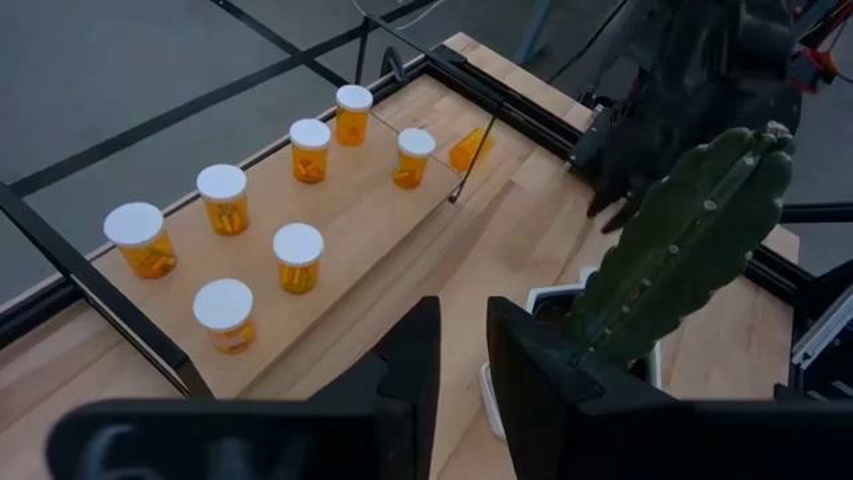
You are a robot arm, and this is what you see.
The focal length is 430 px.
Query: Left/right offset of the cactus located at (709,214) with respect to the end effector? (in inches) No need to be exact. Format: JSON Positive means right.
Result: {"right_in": 5}
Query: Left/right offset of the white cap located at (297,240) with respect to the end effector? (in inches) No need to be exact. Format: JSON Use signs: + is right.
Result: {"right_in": -5}
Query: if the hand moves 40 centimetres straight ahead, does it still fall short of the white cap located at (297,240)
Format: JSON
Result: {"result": false}
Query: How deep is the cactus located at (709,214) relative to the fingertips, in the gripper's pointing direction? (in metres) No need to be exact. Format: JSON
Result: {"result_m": 0.13}
